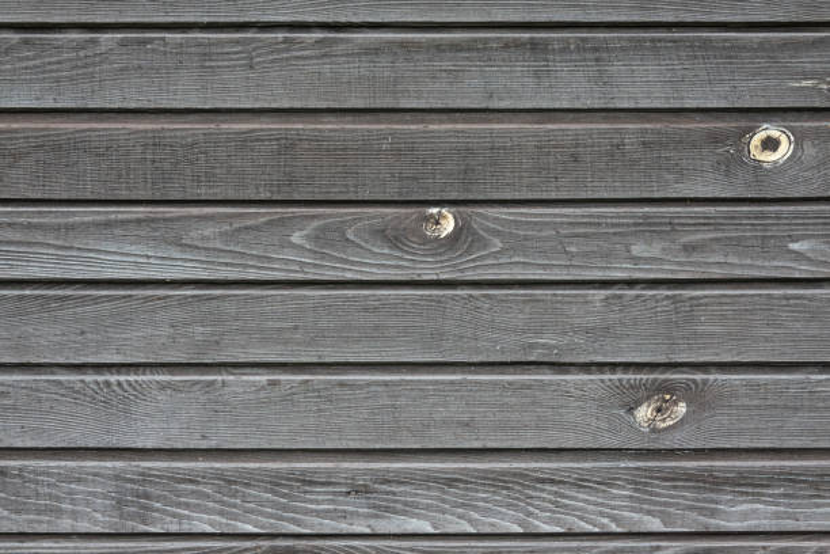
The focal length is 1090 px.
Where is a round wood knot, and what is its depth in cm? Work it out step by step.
Pixel: (659, 412)
Opposite edges: (635, 420), (685, 403)
Span in pixels = √((685 - 635)² + (420 - 403)²) = 53 px
Actual span ≈ 5.4 cm
Depth = focal length · actual span / span in pixels = 1090 · 5.4 / 53 = 111.1 cm
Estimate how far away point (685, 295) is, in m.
1.101
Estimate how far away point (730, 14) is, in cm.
108.9
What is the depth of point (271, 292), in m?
1.102
